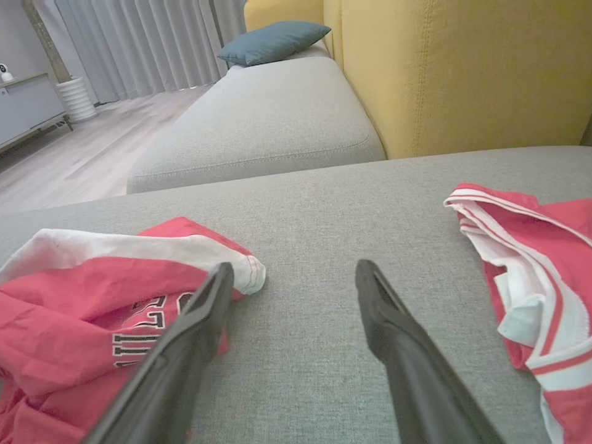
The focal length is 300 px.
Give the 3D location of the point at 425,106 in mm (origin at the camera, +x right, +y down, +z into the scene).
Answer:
(206, -183, 500)

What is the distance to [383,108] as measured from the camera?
2.088 feet

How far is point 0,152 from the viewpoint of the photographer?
93.06 inches

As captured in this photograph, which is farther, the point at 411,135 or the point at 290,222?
the point at 411,135

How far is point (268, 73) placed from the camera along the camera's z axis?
119.4 centimetres

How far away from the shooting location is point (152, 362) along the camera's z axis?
2.56 inches

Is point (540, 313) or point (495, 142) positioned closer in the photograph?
point (540, 313)

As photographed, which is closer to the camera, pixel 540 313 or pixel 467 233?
pixel 540 313

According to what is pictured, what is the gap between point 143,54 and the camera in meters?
3.420

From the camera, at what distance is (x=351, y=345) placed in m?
0.190

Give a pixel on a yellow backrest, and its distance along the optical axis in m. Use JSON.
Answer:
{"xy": [481, 61], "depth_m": 0.445}

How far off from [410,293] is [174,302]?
0.158m

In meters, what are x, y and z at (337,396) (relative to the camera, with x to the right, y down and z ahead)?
(0.024, 0.100, 0.167)

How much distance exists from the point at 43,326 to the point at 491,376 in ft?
0.789

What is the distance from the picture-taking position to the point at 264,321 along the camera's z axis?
21.2 cm

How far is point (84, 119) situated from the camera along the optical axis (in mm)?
3012

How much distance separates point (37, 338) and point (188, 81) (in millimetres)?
3959

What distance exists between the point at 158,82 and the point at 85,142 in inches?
62.42
